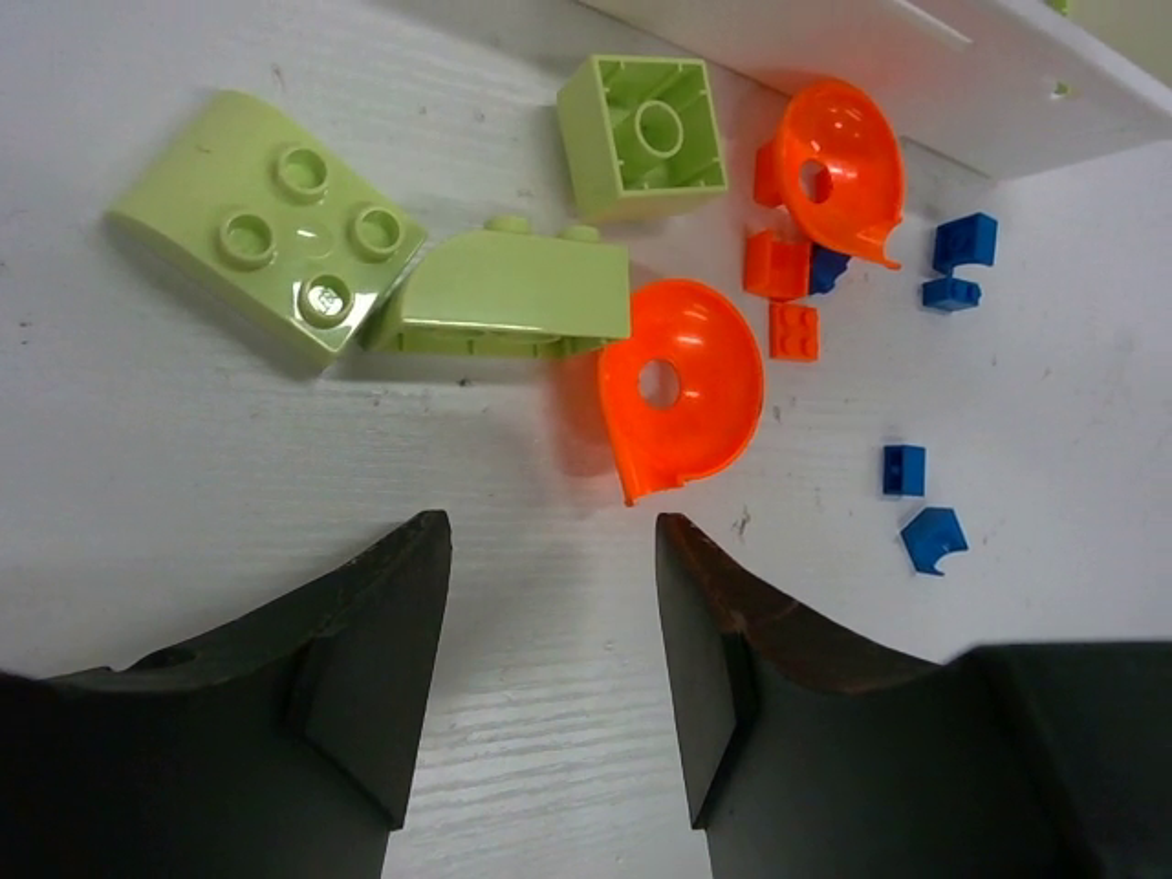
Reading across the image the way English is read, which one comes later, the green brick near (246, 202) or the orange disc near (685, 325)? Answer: The orange disc.
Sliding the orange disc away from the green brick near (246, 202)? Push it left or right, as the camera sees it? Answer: Right.
